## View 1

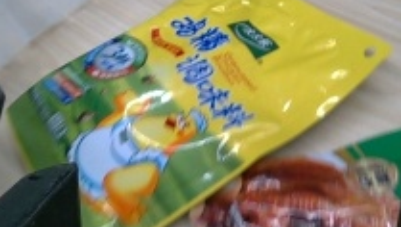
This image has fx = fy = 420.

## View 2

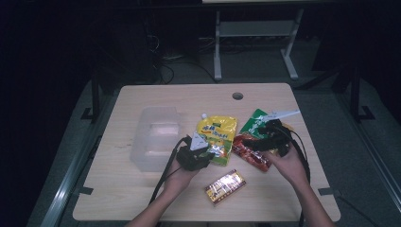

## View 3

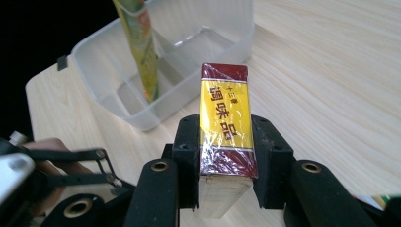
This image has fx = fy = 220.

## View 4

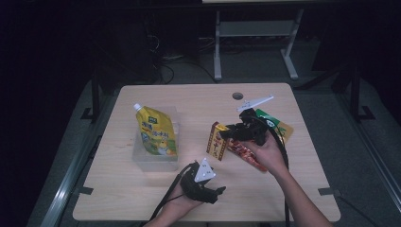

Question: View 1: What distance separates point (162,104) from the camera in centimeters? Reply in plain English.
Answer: The image puts point (162,104) at a depth of 24.0 centimetres.

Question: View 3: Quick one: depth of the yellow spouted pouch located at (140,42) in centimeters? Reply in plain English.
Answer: In camera coordinates, the yellow spouted pouch located at (140,42) has a depth of 24.0 centimetres.

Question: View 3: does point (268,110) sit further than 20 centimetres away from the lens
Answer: Yes

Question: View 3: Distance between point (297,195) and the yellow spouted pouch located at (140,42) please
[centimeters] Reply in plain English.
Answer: Going straight from point (297,195) to the yellow spouted pouch located at (140,42) covers 22.5 centimetres.

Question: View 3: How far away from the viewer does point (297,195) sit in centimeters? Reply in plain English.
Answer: The distance from the camera to point (297,195) is 6.6 centimetres.

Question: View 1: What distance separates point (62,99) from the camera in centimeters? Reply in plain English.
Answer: Point (62,99) has a depth from the camera of 25.4 centimetres.

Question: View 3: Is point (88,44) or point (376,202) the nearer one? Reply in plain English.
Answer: Measured from the camera, the closer of point (88,44) and point (376,202) is point (376,202).

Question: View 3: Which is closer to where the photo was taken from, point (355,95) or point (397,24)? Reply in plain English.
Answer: The nearer to the camera, of point (355,95) and point (397,24), is point (355,95).

